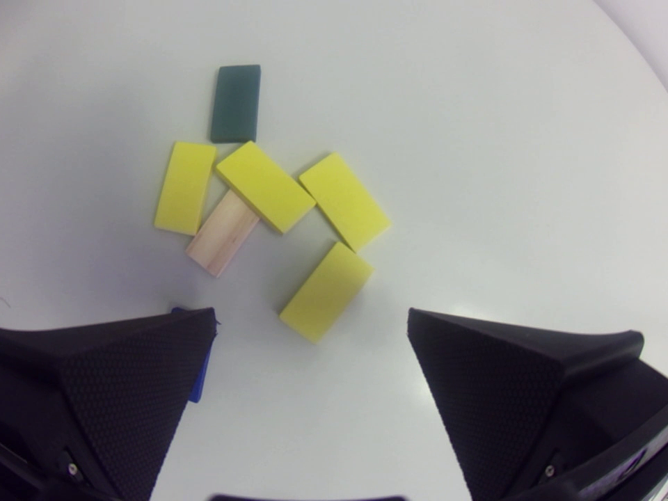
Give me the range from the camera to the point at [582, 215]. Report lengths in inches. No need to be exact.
Approx. 6 inches
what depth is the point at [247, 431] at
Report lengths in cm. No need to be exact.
Approx. 13 centimetres
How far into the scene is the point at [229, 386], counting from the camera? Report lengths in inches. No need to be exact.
Approx. 5 inches
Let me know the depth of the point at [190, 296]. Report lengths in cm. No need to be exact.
Approx. 13 centimetres
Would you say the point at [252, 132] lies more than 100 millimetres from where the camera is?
Yes
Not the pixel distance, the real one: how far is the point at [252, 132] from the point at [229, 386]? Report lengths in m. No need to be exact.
Approx. 0.12 metres
